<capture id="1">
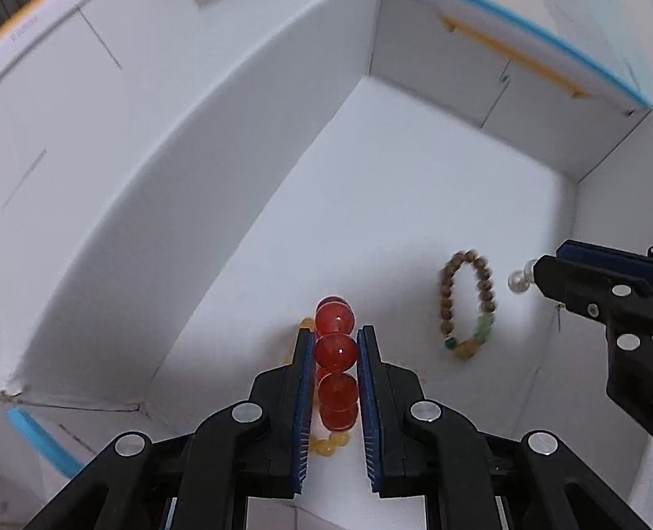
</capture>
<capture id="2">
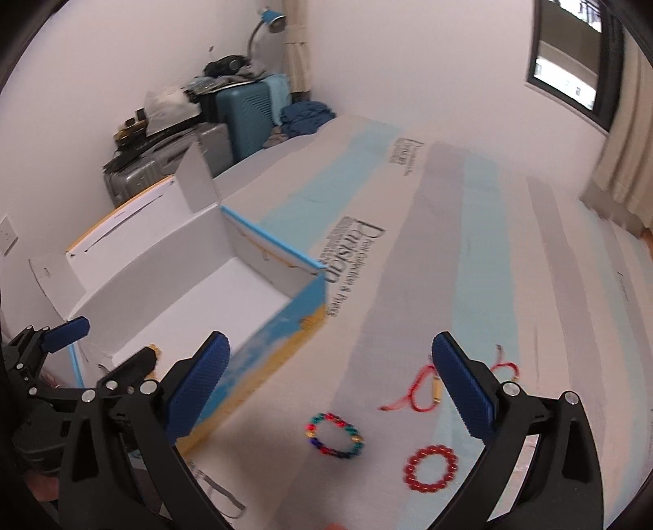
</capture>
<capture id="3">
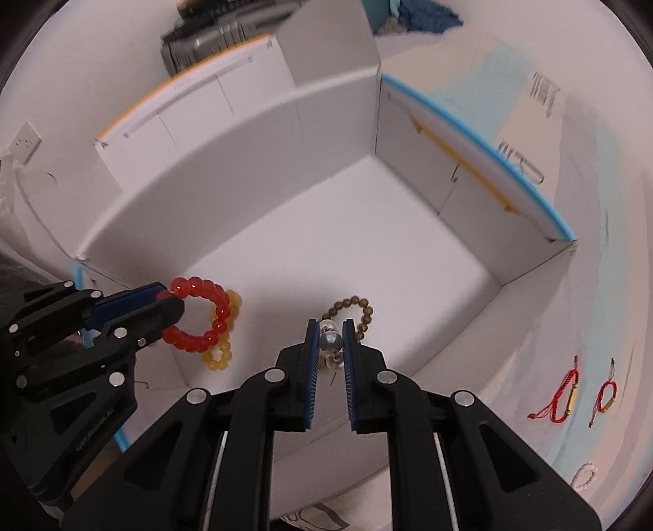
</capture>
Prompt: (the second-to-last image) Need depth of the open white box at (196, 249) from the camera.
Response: 37.8 cm

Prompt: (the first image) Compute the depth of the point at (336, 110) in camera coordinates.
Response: 29.1 cm

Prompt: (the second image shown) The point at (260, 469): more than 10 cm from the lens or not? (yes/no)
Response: yes

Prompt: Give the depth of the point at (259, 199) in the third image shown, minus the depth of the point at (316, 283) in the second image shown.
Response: -4.3 cm

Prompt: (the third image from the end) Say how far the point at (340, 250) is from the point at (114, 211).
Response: 15.5 cm

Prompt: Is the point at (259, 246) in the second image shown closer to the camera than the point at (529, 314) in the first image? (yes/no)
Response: no

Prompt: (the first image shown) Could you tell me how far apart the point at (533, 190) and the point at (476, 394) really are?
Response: 17.5 cm

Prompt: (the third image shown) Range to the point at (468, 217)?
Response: 21.6 cm

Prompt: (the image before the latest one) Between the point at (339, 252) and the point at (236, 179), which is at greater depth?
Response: the point at (236, 179)

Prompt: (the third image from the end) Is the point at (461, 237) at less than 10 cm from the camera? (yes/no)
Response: no

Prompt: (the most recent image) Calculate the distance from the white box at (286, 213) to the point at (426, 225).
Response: 15.2 cm

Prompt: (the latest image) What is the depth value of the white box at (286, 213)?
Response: 26.9 cm

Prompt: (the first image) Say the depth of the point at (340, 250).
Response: 25.0 cm

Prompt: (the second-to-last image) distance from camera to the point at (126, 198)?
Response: 51.3 cm

